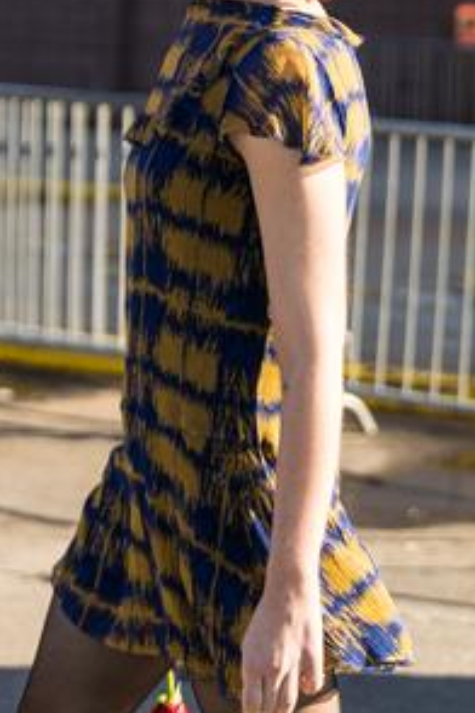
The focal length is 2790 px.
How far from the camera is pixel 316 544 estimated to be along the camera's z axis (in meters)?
3.43

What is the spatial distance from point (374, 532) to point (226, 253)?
5094mm

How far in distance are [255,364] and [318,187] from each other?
262 millimetres

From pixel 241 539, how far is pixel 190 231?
1.30 ft

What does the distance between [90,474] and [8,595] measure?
1.85m

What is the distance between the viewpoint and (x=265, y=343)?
3523 millimetres

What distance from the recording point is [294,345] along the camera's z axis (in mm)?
3398

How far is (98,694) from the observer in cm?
372

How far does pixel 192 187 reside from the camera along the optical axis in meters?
3.49

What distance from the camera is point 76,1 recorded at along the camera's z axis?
29.0m

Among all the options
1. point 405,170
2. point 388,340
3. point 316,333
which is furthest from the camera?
point 405,170

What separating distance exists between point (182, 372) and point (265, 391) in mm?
111

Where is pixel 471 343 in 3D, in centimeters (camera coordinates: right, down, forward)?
(104, -6, 1237)

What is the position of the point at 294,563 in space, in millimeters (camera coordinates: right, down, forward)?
(70, 254, 3412)

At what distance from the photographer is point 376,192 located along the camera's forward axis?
18834 millimetres

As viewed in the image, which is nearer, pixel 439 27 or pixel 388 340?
pixel 388 340

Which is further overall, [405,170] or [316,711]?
[405,170]

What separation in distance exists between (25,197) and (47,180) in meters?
0.13

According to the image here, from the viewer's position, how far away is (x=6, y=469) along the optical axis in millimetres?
9314

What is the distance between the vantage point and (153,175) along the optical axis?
11.6 feet

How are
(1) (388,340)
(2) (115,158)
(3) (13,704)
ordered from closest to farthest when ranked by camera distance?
1. (3) (13,704)
2. (1) (388,340)
3. (2) (115,158)

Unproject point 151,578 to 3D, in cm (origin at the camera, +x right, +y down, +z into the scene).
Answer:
(-11, 29, 364)

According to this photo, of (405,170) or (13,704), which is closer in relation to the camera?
(13,704)
